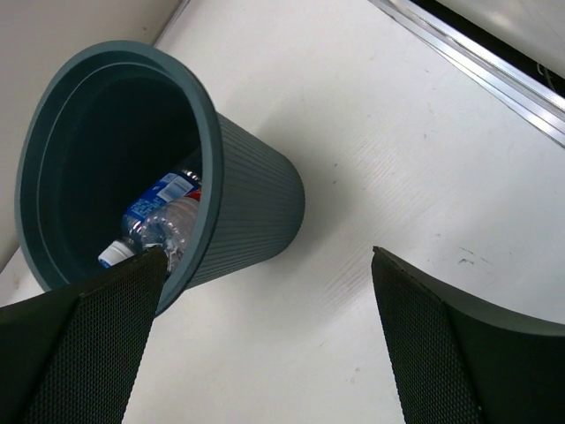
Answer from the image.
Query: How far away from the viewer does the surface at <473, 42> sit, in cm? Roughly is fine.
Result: 38
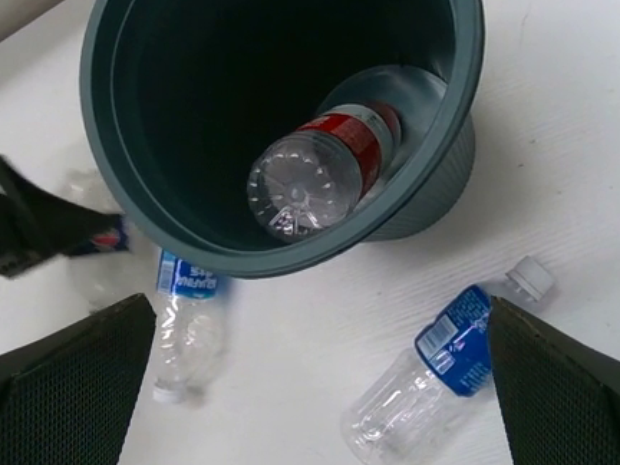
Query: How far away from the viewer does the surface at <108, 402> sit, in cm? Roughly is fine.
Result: 12
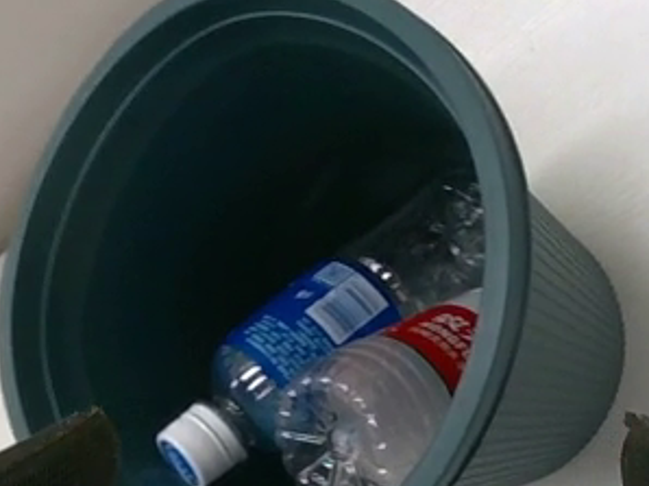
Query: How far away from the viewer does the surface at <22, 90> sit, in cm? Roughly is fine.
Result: 68
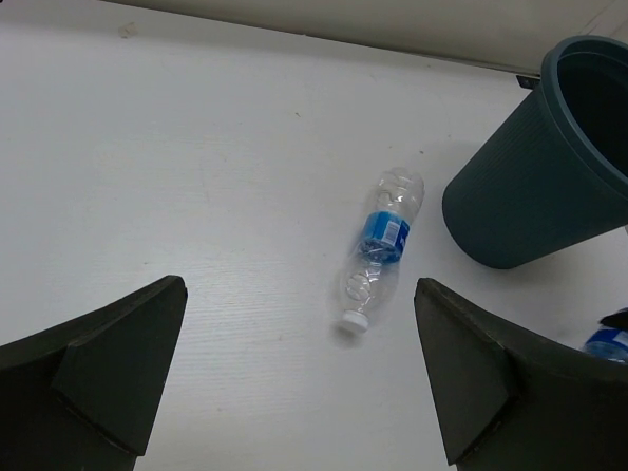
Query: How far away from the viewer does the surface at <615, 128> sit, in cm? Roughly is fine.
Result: 53
